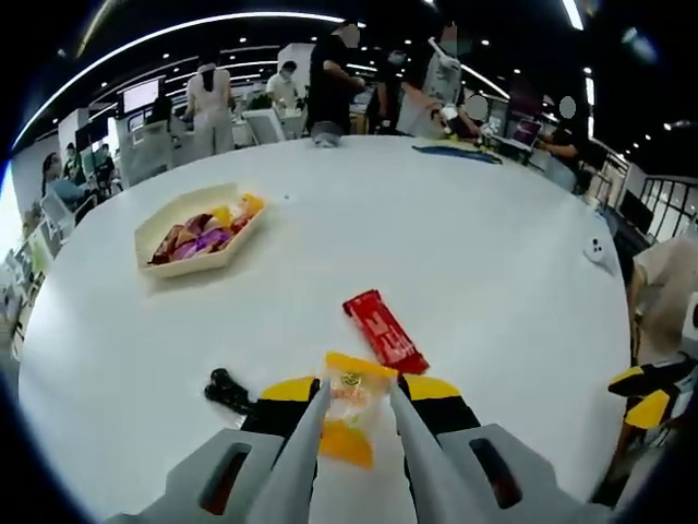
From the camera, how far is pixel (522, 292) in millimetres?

236 mm.

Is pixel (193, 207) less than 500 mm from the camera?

Yes.

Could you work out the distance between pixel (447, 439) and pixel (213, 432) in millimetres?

148 mm.

